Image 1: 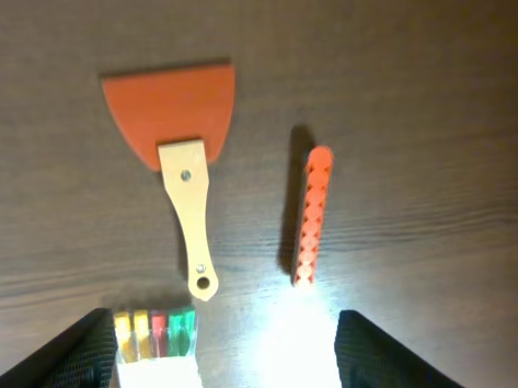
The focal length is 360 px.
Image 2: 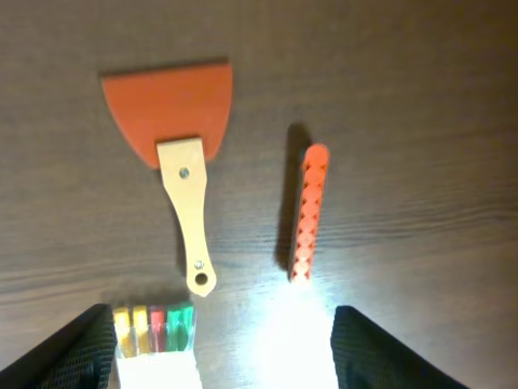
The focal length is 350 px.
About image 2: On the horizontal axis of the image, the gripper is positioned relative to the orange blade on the right.
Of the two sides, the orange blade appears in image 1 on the left.
